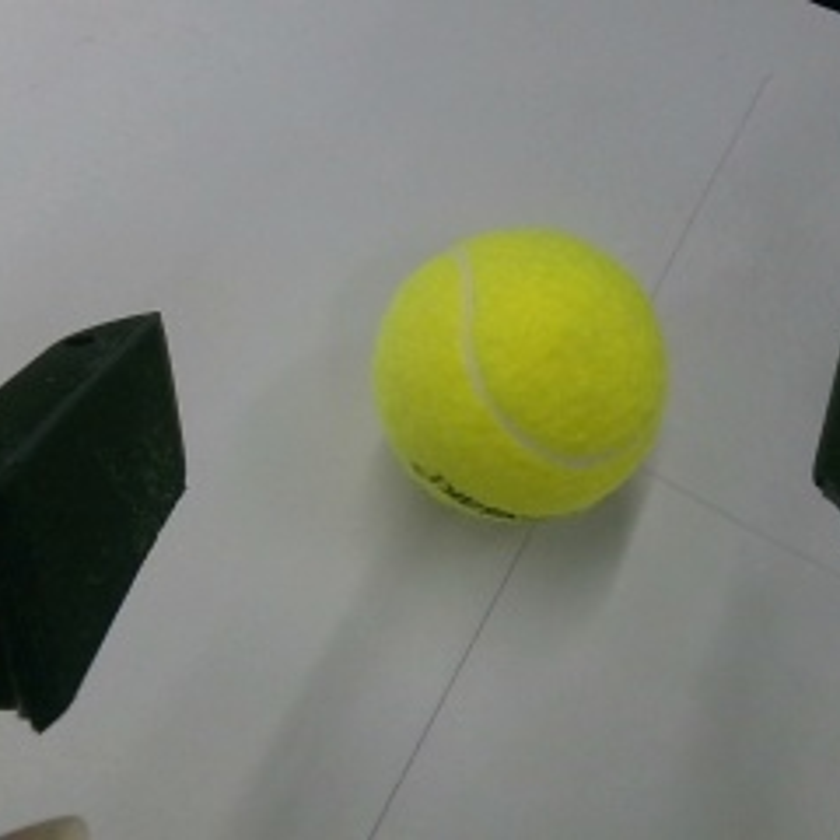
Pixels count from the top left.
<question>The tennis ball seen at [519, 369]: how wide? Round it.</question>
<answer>Somewhere near 6 centimeters.</answer>
